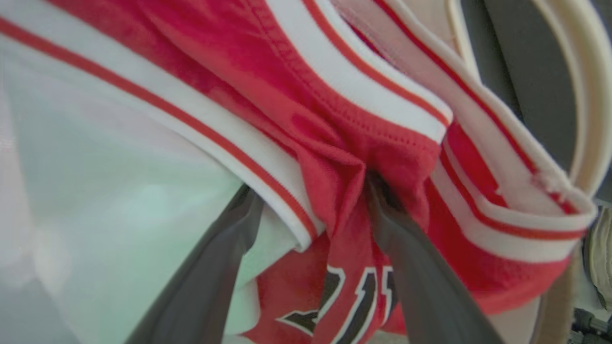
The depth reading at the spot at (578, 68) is 0.205 m.
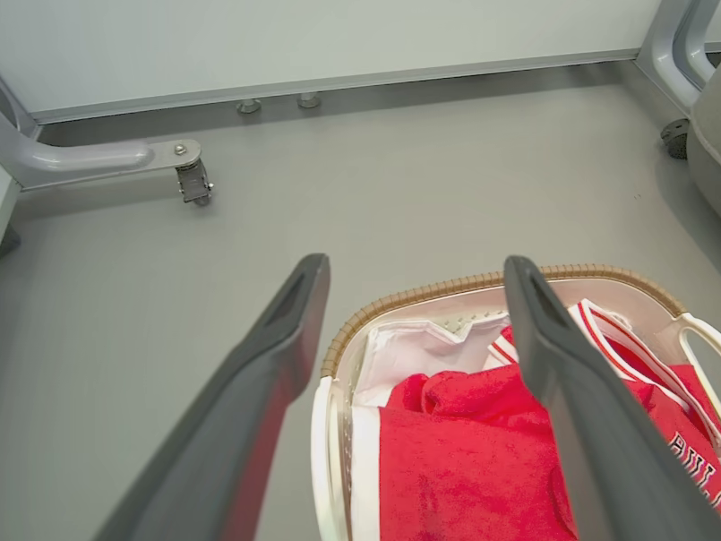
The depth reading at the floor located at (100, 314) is 0.534 m.
